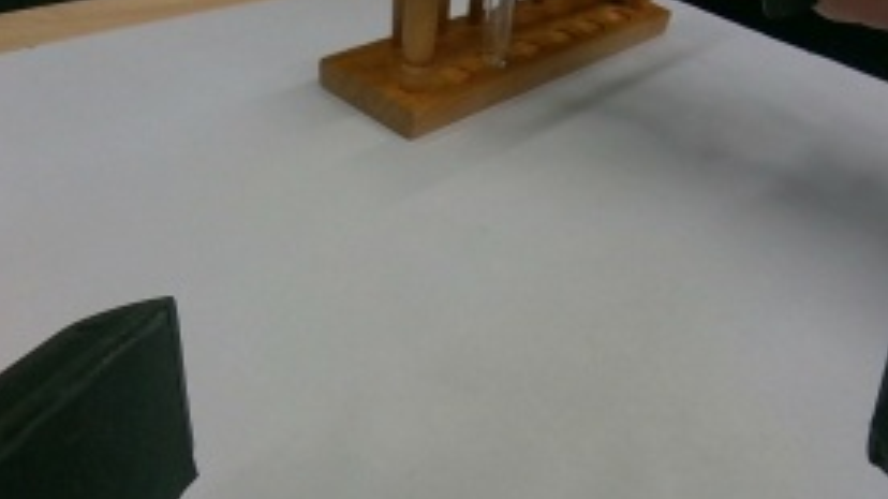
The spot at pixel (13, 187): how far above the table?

0.000 m

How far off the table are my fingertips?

0.090 m

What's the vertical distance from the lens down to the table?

0.171 m

